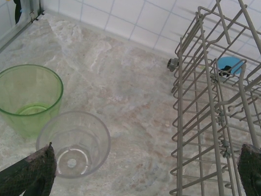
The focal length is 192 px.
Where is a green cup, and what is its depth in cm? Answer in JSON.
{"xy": [26, 96], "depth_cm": 30.7}
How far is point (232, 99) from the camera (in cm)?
22.5
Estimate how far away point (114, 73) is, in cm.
43.4
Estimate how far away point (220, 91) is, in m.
0.485
